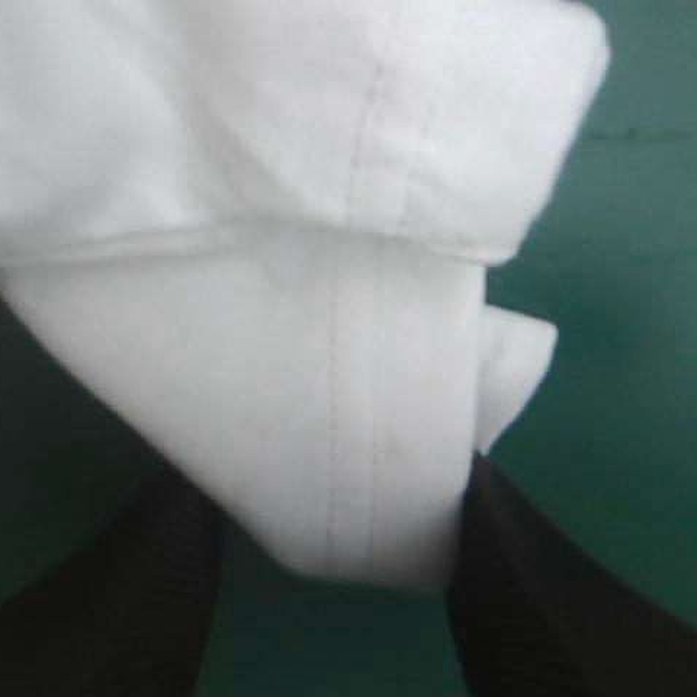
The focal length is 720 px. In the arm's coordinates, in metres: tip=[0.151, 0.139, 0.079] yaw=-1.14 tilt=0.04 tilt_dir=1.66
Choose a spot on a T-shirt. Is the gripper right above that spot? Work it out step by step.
T-shirt: pixel (327, 408)
Going straight down, the gripper lands at: (332, 503)
Gap right in the picture ~ 0.000 m
Gap up in the picture ~ 0.026 m
Picture right, in the arm's axes = (cos(yaw), sin(yaw)) = (cos(-1.14), sin(-1.14)) = (0.418, -0.909)
Picture up, in the arm's axes = (-sin(yaw), cos(yaw)) = (0.909, 0.418)
Move = gap right * picture right + gap up * picture up = 0.000 * (0.418, -0.909) + 0.026 * (0.909, 0.418) = (0.024, 0.011) m
Target = tip + move = (0.151, 0.139) + (0.024, 0.011) = (0.175, 0.150) m
Length of the move = sqrt(0.024**2 + 0.011**2) = 0.026 m
Lined up (within 0.02 m)? 0.026 >= 0.02, so no
